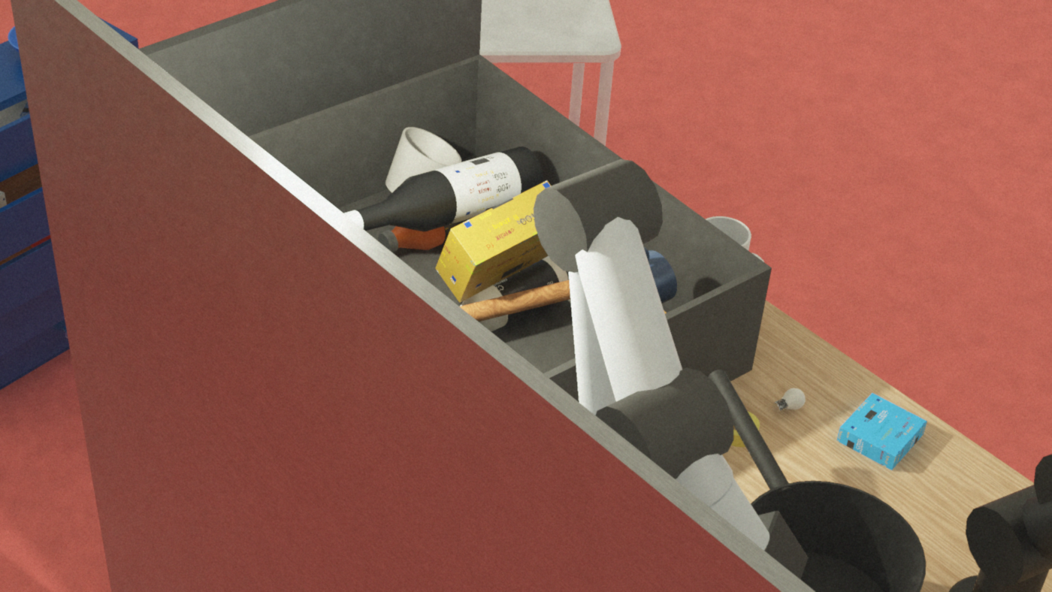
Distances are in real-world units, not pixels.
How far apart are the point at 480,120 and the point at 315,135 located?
0.287 m

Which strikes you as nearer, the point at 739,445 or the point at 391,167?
the point at 739,445

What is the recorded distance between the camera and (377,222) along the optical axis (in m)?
2.067

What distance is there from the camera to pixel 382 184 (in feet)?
7.614

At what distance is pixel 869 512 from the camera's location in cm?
176.2

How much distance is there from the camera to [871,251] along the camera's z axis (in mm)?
3725

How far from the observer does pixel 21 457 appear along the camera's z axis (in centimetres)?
307.1

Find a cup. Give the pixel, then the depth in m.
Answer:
(419, 155), 2.169 m

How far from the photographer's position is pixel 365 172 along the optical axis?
7.496 feet

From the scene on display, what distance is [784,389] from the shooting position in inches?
80.60

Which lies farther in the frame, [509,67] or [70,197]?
[509,67]

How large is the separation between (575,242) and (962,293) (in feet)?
7.589

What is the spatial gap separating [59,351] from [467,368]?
2.069 metres

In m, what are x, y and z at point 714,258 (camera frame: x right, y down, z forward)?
(0.241, -0.047, 2.033)

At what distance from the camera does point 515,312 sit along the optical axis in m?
2.081

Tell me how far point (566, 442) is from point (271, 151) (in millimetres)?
948

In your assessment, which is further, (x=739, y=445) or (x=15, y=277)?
(x=15, y=277)

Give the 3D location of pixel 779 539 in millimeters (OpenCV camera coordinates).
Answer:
(235, 225, 1477)
